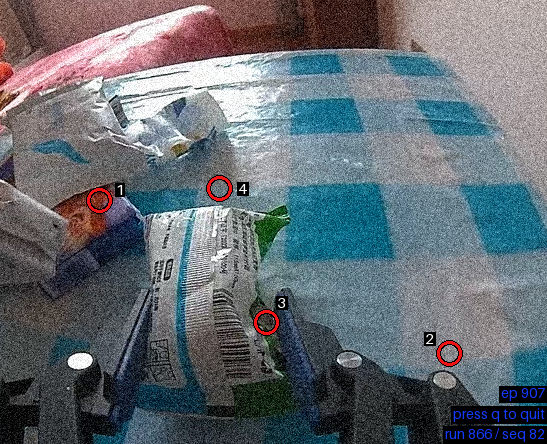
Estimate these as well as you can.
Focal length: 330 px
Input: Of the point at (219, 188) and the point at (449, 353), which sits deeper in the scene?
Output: the point at (219, 188)
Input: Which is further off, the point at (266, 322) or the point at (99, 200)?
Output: the point at (99, 200)
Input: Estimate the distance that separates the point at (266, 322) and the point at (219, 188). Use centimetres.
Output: about 12.0 cm
